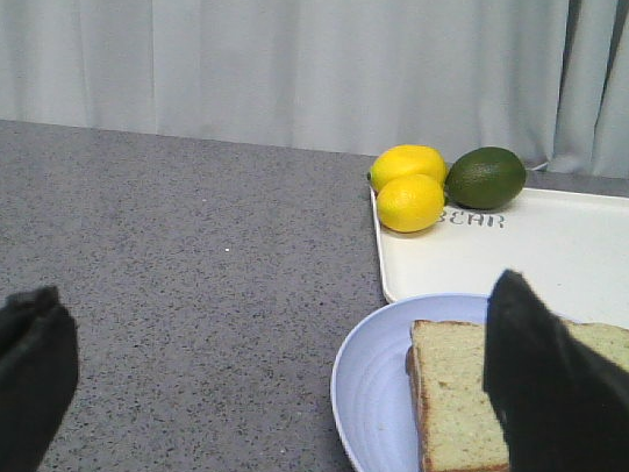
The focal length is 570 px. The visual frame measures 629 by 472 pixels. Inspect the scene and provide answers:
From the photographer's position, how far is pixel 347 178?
0.695m

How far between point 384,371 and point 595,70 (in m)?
0.512

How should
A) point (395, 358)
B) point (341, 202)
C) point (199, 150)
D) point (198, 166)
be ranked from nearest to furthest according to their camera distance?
1. point (395, 358)
2. point (341, 202)
3. point (198, 166)
4. point (199, 150)

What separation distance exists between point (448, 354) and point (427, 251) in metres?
0.183

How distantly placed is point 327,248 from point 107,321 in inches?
8.32

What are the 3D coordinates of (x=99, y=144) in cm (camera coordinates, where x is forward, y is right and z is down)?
(71.5, -27.3, -11.6)

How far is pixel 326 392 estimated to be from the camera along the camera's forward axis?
0.383 m

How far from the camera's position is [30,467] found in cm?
8.4

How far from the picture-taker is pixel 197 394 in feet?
1.209

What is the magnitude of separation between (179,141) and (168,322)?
15.12 inches

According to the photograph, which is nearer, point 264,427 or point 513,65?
point 264,427

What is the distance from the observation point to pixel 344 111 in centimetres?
74.4

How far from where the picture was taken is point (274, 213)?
59.5cm

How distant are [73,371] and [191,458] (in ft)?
0.845

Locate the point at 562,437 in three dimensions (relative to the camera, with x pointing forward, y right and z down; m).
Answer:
(0.082, 0.034, 0.028)

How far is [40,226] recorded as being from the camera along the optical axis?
53.1 centimetres

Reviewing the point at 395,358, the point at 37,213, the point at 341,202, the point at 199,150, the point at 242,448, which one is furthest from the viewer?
the point at 199,150

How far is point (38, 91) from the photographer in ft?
2.408

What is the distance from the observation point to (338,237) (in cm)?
56.4

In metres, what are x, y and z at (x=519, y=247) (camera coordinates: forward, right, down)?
(0.583, 0.205, 0.011)

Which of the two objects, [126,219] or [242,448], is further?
[126,219]

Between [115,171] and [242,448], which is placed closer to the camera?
[242,448]

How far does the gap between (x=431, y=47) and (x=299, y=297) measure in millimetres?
394
